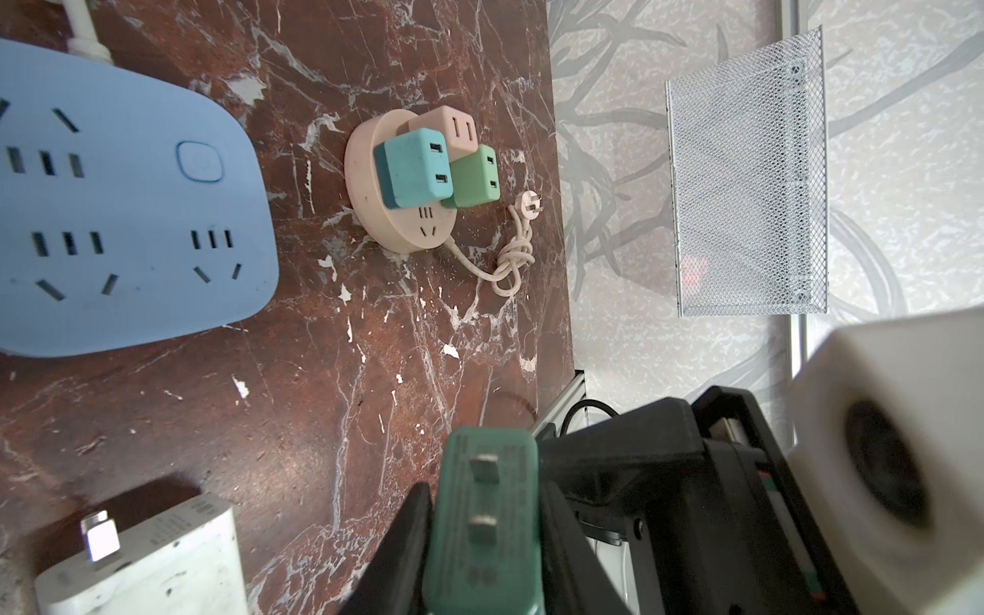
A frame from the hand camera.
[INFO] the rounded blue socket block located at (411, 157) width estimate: 0.050 metres
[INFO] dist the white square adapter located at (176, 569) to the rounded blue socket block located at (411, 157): 0.220 metres
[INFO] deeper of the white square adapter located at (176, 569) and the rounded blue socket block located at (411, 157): the rounded blue socket block
